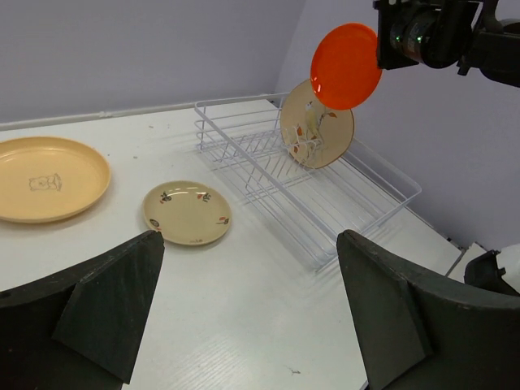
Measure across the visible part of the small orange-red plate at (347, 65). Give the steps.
Physical size: about 15.2 cm
Edge pixels: (339, 26), (351, 108)
Size in the image = sqrt((351 - 339)^2 + (108 - 26)^2) = 83 px
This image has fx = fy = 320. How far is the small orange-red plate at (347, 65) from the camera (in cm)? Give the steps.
Depth = focal length * physical size / size in the image = 320 * 15.2 / 83 = 58.6 cm
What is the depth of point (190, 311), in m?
0.428
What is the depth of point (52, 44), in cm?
56.5
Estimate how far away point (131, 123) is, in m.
0.700
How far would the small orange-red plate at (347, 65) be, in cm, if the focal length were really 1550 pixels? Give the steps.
Depth = focal length * physical size / size in the image = 1550 * 15.2 / 83 = 283.9 cm
